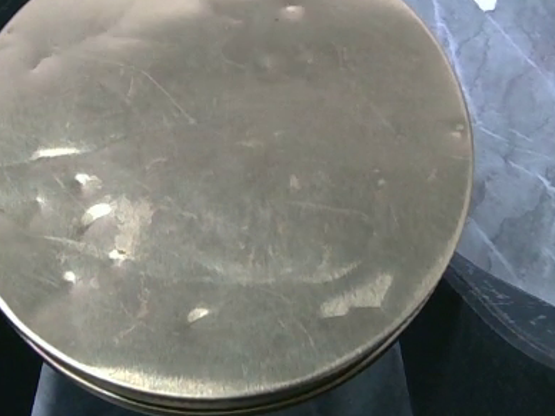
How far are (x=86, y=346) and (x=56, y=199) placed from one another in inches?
0.88

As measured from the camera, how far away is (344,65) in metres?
0.100

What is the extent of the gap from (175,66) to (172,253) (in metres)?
0.031

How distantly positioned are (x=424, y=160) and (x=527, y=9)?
0.116m

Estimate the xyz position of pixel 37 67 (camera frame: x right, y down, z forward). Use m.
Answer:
(-0.039, -0.023, 0.098)

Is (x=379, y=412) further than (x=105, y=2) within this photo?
Yes

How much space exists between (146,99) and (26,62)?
22 mm

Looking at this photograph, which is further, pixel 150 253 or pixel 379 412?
pixel 379 412

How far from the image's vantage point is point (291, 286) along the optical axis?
88mm

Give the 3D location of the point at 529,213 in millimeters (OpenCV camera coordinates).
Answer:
(65, 1, 162)

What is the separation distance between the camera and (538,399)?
75 millimetres

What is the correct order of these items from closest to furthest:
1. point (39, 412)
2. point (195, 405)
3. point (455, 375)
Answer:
point (195, 405)
point (455, 375)
point (39, 412)

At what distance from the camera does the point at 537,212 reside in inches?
6.38

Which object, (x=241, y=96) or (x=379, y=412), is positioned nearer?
(x=241, y=96)

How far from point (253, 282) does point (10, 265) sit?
3.5 cm

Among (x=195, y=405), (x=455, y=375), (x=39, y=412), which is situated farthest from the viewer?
(x=39, y=412)

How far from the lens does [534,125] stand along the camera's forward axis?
17.0cm

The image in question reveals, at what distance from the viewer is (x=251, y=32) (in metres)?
0.102

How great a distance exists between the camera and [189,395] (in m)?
0.083

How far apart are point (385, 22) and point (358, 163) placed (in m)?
0.027

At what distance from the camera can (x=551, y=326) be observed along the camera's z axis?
87 mm

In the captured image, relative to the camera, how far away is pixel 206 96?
3.84 inches

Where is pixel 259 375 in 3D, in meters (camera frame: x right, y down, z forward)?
(-0.002, 0.022, 0.084)
